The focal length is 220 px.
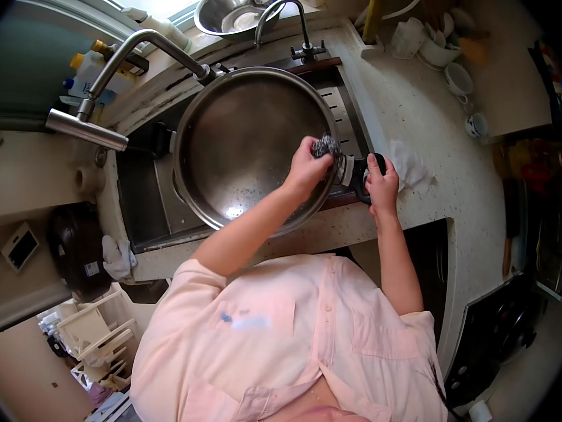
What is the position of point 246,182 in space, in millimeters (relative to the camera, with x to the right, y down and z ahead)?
(-85, -69, 519)

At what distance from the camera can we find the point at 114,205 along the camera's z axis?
0.609 metres

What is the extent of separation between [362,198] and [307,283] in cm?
18.0

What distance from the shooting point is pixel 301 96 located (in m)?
0.375

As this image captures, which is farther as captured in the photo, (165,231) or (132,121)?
(165,231)

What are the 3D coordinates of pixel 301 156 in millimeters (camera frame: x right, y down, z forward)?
(34, -89, 346)

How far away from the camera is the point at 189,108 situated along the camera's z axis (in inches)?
16.07

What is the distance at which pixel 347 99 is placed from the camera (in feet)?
1.696

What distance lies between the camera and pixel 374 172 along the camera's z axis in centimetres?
34.7

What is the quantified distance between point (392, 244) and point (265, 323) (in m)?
0.239

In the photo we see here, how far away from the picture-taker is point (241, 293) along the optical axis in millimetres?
292

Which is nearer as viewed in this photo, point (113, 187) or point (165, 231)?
point (113, 187)

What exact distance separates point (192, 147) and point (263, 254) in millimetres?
315

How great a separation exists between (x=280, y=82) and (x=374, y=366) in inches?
18.60

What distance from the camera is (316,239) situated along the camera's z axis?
50.7cm

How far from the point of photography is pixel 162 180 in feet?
2.644

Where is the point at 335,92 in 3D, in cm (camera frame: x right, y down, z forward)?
(15.4, -32.7, 52.1)

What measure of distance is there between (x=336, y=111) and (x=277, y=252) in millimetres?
403

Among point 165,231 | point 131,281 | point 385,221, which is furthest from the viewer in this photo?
point 165,231

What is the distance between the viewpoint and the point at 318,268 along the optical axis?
36.0cm

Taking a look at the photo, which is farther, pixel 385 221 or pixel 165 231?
pixel 165 231

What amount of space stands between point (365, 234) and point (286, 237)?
19.0cm

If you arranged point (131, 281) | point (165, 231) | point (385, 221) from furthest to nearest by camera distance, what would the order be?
point (165, 231) > point (131, 281) > point (385, 221)
